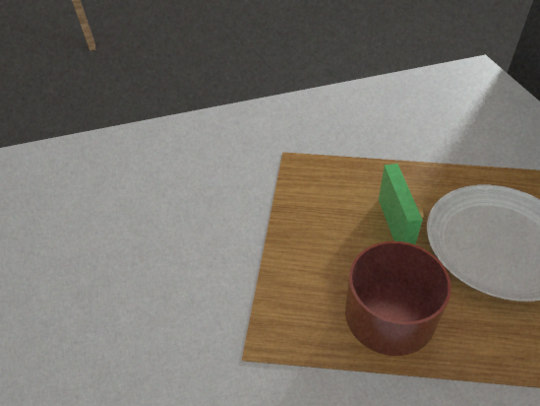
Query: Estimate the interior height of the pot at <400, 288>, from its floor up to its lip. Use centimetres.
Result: ~7.4 centimetres
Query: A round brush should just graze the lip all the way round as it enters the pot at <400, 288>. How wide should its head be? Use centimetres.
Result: ~11.3 centimetres
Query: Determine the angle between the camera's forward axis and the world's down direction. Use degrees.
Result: ~45 deg
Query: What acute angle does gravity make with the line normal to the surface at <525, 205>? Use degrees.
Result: ~32 deg
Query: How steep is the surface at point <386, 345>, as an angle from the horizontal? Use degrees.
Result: ~89 deg
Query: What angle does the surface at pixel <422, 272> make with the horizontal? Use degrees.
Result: ~89 deg
